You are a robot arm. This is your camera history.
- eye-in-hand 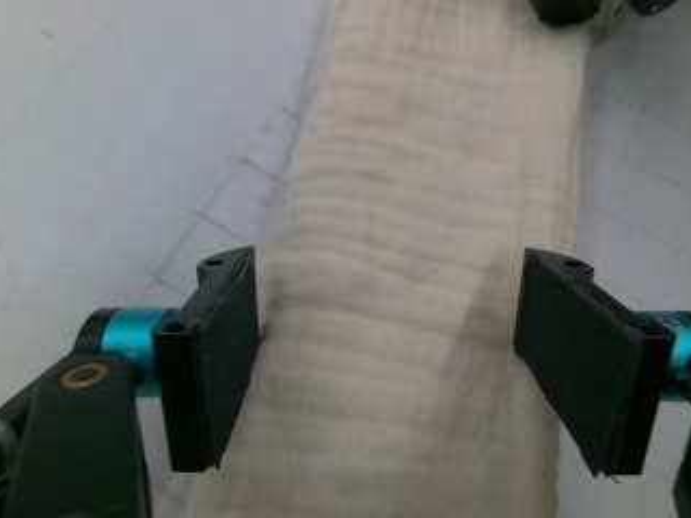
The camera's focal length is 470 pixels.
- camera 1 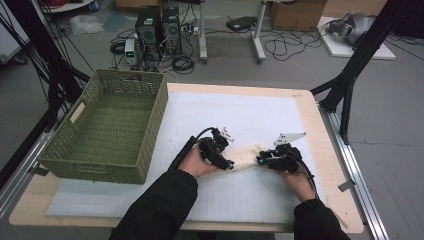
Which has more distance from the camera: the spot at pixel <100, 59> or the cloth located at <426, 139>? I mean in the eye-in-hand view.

the spot at pixel <100, 59>

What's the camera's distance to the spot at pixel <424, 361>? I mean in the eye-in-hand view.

0.093 m

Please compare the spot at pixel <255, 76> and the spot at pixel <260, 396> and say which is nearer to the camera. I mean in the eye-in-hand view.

the spot at pixel <260, 396>

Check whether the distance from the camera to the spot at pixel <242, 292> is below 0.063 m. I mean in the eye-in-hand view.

no

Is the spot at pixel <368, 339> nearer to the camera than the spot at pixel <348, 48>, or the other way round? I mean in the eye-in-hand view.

the spot at pixel <368, 339>

